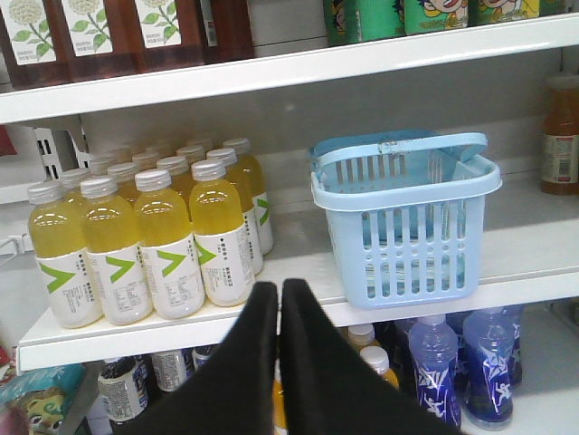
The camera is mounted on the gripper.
* **pixel (269, 178) depth (from camera):** 86.3 centimetres
* **pixel (127, 33) to pixel (250, 330) straight line:** 48.1 centimetres
* **pixel (540, 256) distance to camera:** 59.1 centimetres
* **foreground pick, pixel (127, 33) vs pixel (216, 112):** pixel (127, 33)
* **depth reading for pixel (486, 284):** 55.0 centimetres
* **estimated depth of pixel (250, 330):** 8.8 centimetres
* **viewer distance to pixel (90, 226):** 53.0 centimetres
